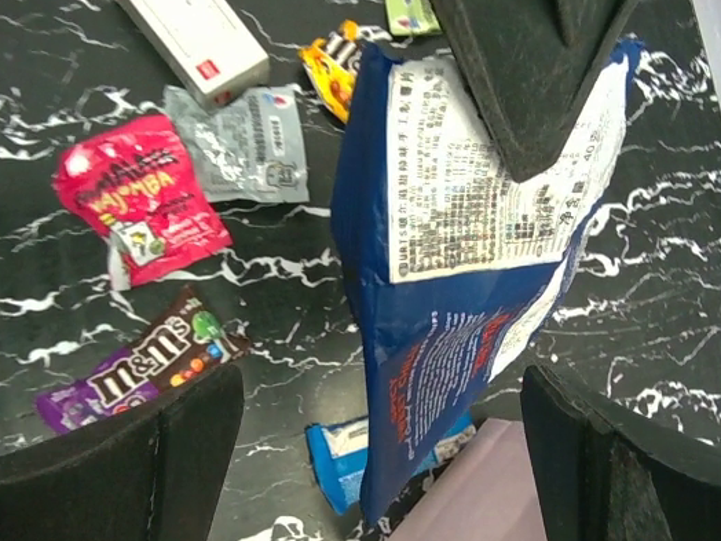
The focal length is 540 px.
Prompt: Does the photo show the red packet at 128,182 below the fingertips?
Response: No.

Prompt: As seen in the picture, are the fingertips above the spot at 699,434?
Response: Yes.

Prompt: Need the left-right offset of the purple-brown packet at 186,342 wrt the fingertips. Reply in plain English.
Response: Around 0.14 m to the left.

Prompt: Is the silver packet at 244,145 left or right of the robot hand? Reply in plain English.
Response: From what I can see, left.

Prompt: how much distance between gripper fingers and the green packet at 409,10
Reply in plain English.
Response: Around 0.40 m to the green packet at 409,10.

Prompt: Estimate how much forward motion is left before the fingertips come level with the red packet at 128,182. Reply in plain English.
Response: Around 0.22 m forward.

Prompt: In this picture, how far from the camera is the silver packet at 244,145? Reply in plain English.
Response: Approximately 0.38 m.

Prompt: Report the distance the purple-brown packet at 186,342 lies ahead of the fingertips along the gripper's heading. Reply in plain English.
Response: About 0.13 m.

